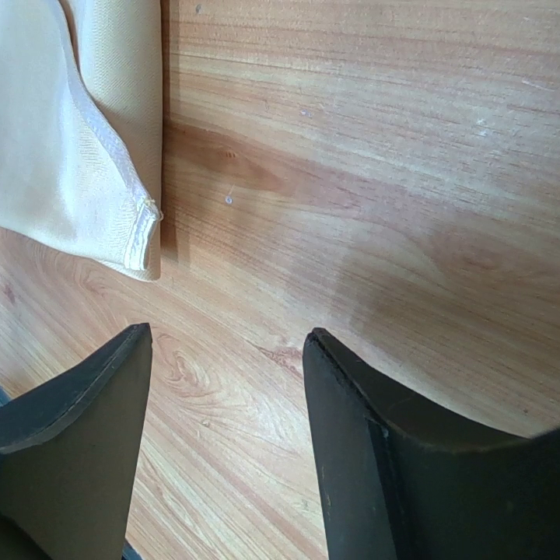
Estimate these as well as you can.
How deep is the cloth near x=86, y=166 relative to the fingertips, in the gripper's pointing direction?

8.5 cm

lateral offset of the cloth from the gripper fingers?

5.8 cm to the left

